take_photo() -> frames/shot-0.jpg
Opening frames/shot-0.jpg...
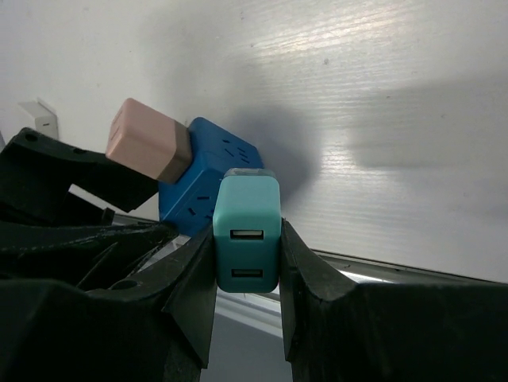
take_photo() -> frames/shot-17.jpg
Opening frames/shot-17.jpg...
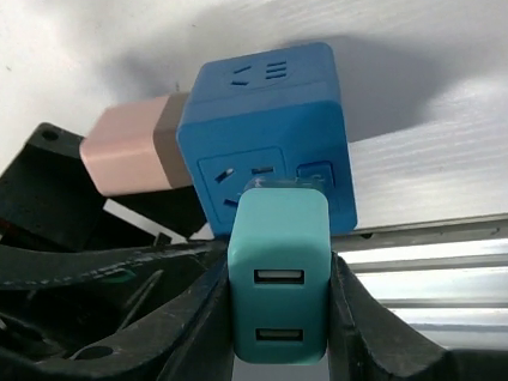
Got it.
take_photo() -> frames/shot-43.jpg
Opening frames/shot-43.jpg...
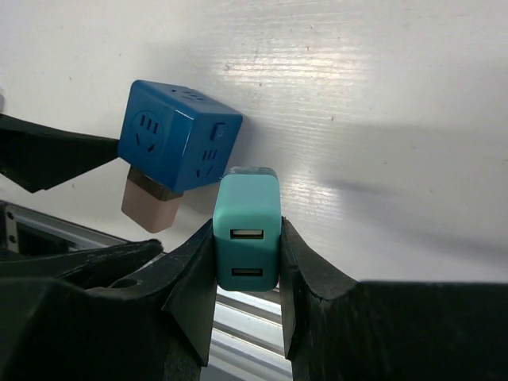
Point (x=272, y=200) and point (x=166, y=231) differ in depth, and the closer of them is point (x=272, y=200).
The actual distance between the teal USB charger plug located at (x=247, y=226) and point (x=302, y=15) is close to 16 centimetres.
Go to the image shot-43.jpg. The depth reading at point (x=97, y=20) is 30 centimetres.
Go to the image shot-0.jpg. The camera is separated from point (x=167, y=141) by 18 centimetres.
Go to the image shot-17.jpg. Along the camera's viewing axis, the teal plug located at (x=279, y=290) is 12 centimetres out.
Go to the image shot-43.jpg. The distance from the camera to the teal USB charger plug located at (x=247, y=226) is 12 centimetres.
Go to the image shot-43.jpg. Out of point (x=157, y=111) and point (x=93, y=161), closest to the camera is point (x=157, y=111).
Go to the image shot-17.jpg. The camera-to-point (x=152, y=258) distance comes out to 20 centimetres.
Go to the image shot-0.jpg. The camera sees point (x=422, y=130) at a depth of 18 centimetres.
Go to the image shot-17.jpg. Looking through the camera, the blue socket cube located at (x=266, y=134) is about 16 centimetres away.
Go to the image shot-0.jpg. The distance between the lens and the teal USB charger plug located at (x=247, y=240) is 12 centimetres.
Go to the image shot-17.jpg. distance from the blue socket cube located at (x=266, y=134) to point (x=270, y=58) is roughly 5 centimetres
